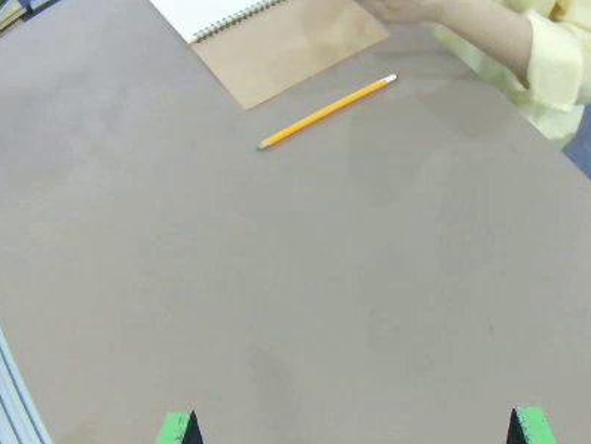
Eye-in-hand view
**Question:** What's the camera depth reading for the spot at pixel (x=367, y=250)?
a. 7.5 inches
b. 19.7 inches
c. 12.1 inches
**Answer:** b

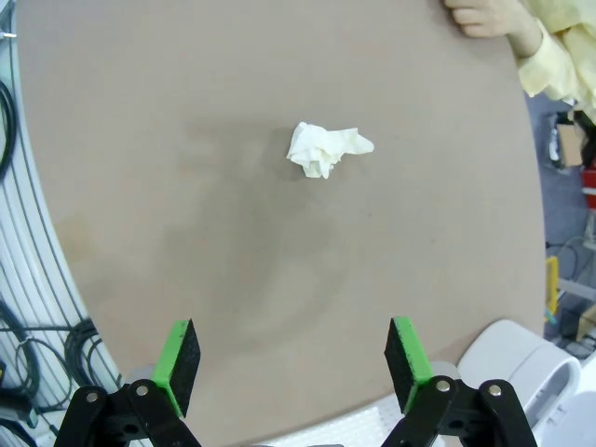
**Question:** What's the camera depth reading for the spot at pixel (x=542, y=274)?
a. 45.0 inches
b. 16.7 inches
c. 27.4 inches
**Answer:** b

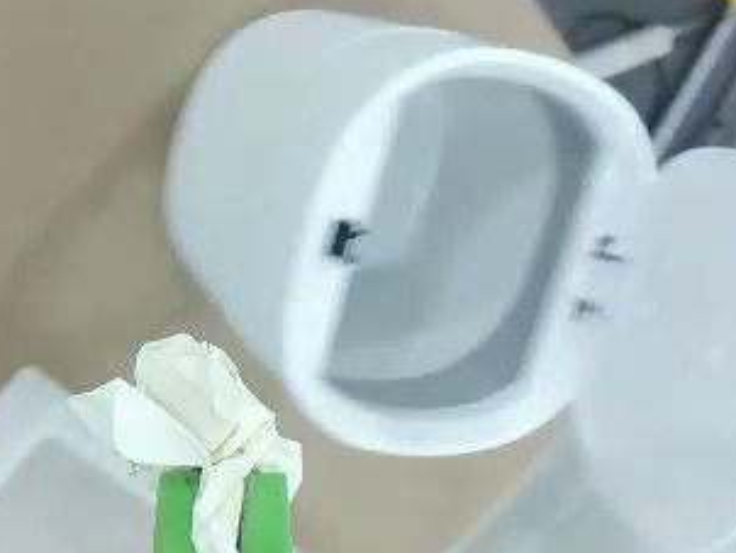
**Question:** What's the camera depth reading for the spot at pixel (x=86, y=144)?
a. 27.0 inches
b. 13.3 inches
**Answer:** b

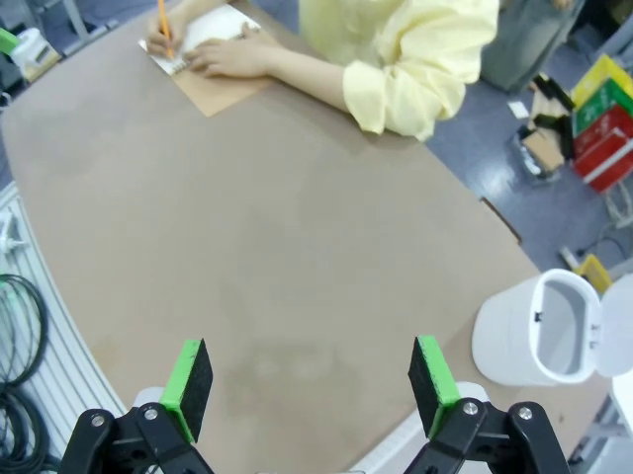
**Question:** What's the camera depth reading for the spot at pixel (x=299, y=307)?
a. 11.0 inches
b. 29.3 inches
c. 18.0 inches
d. 6.8 inches
**Answer:** c

